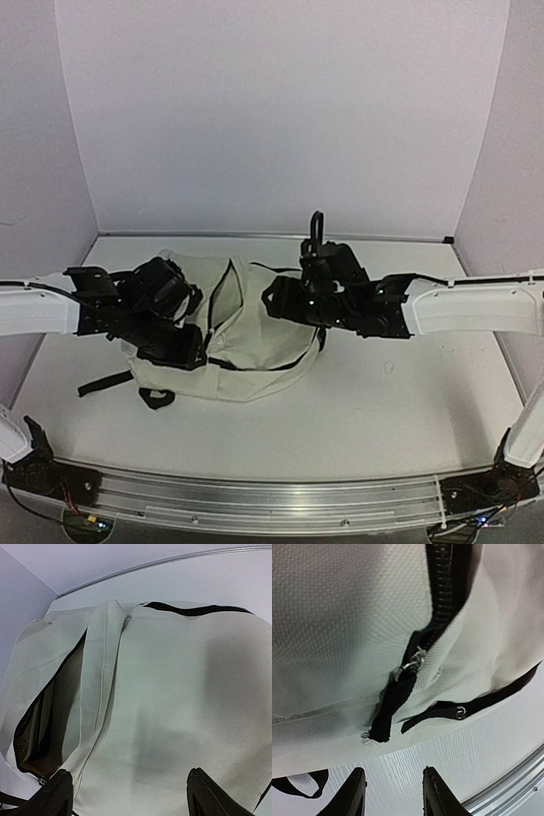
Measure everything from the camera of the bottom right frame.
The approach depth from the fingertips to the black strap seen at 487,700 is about 6cm.
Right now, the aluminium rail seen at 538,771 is 36cm from the gripper tips.
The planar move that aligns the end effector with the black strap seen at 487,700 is 7cm to the right and 1cm up.
